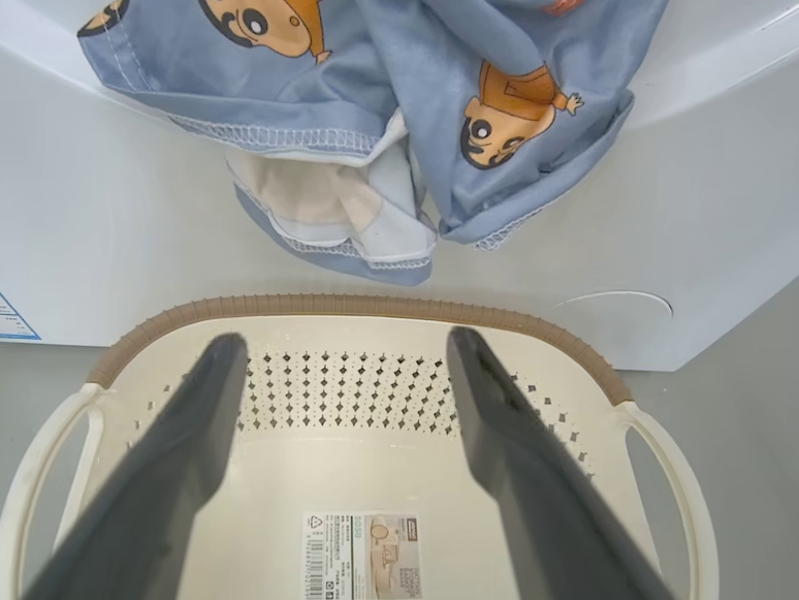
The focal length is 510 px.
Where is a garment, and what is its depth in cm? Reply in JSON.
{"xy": [337, 23], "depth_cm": 16.6}
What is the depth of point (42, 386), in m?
0.38
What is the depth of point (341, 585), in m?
0.32
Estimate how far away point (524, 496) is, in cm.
6.8
